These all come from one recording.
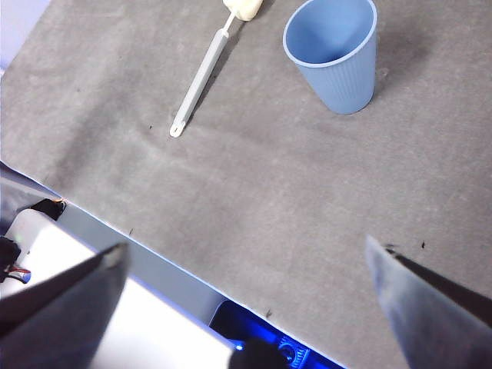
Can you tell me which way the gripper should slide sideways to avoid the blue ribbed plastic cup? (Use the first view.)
left
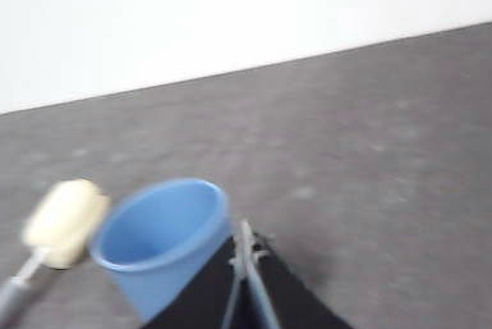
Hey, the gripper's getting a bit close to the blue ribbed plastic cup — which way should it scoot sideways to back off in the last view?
right
